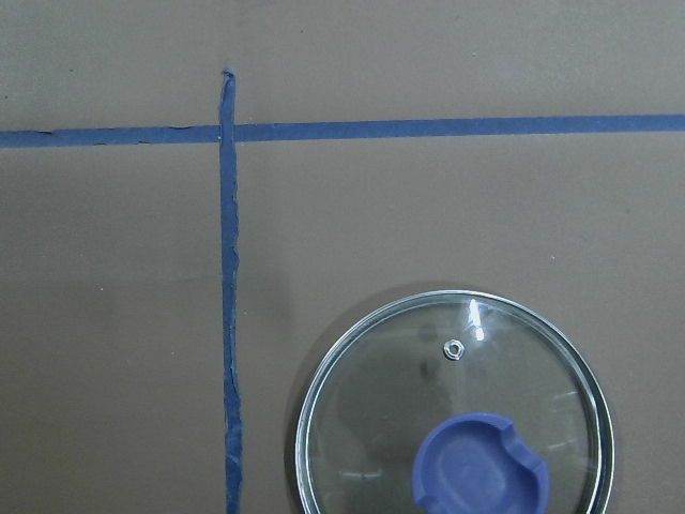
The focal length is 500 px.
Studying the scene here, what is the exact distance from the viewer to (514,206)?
0.936ft

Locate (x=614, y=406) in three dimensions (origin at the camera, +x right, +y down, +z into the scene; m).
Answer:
(0.154, 0.083, 0.281)

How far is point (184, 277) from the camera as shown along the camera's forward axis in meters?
0.277

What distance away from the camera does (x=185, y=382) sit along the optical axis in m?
0.274

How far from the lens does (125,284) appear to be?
0.276m

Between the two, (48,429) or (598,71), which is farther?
(598,71)

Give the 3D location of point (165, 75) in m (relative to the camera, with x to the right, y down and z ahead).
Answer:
(-0.101, -0.105, 0.283)

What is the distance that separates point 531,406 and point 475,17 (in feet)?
0.739

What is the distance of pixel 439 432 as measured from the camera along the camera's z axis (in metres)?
0.231

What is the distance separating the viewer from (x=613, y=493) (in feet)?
0.909

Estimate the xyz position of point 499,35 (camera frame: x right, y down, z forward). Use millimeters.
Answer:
(91, -131, 290)

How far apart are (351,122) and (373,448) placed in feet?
0.599

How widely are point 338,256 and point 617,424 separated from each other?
18.4 centimetres

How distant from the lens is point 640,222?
287mm

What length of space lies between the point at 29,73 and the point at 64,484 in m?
0.229

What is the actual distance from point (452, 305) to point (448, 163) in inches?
3.20

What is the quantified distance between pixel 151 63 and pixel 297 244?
132mm

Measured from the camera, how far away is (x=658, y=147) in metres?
0.290

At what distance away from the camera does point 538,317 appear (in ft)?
0.920
